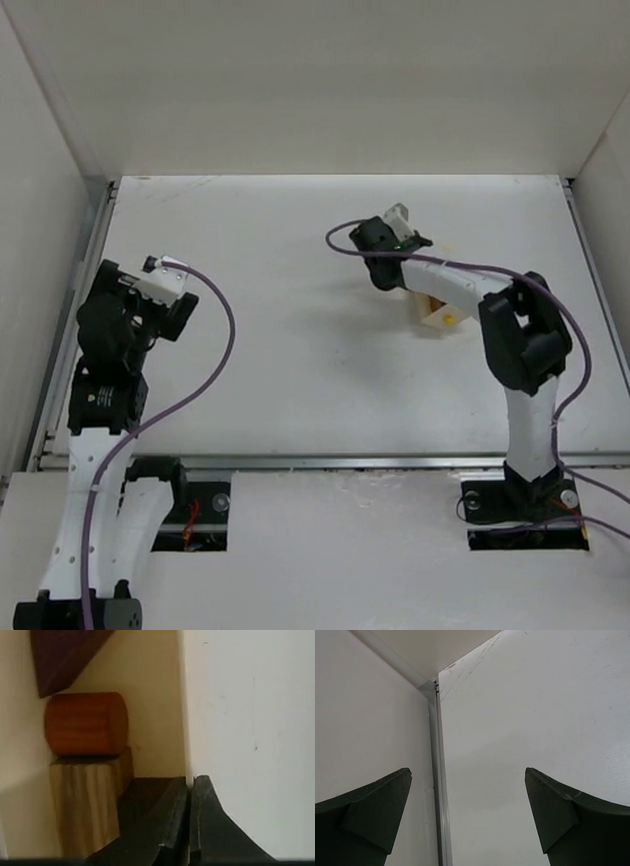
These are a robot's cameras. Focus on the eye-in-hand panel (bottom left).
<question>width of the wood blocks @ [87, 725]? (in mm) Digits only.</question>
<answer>34</answer>
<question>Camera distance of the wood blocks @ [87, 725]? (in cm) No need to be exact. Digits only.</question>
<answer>16</answer>
